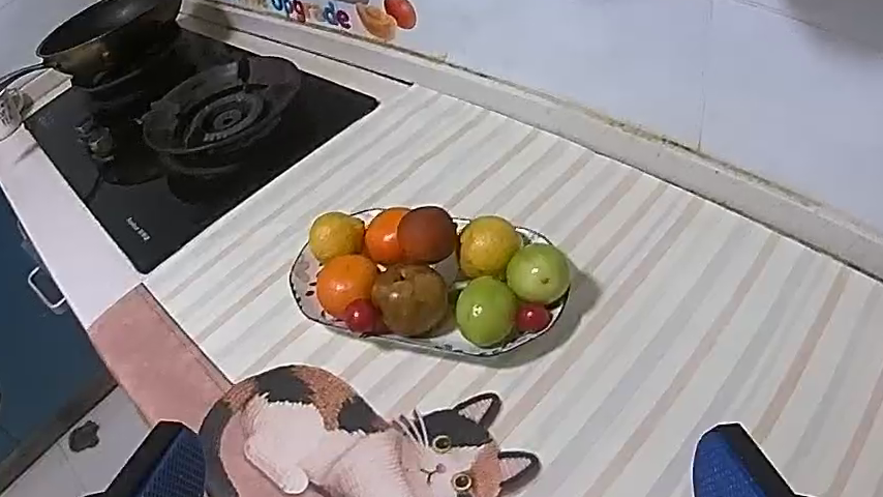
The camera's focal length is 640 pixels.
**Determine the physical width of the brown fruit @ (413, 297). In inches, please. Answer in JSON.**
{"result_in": 2.4}

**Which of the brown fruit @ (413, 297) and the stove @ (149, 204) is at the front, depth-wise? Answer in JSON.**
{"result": "brown fruit"}

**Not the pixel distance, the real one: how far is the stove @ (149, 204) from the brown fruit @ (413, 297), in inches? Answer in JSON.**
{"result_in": 18.7}

